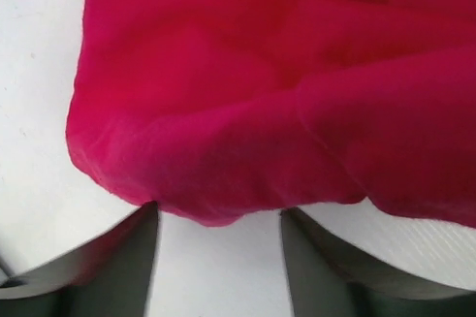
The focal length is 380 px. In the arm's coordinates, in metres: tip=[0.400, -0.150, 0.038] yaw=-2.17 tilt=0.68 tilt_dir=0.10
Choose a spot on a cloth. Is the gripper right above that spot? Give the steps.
Cloth: pixel (266, 68)
Where the gripper would land: (217, 210)
Offset right in the picture ≈ 0.016 m
Offset up in the picture ≈ 0.055 m
Picture right, in the arm's axes = (cos(yaw), sin(yaw)) = (cos(-2.17), sin(-2.17)) = (-0.564, -0.826)
Picture up, in the arm's axes = (-sin(yaw), cos(yaw)) = (0.826, -0.564)
Move = offset right · picture right + offset up · picture up = 0.016 · (-0.564, -0.826) + 0.055 · (0.826, -0.564) = (0.036, -0.044) m
Goal = tip + move = (0.400, -0.150) + (0.036, -0.044) = (0.436, -0.194) m
Length of the move = √(0.036² + (-0.044)²) = 0.057 m
Lined up (within 0.02 m)? 0.057 ≥ 0.02, so no
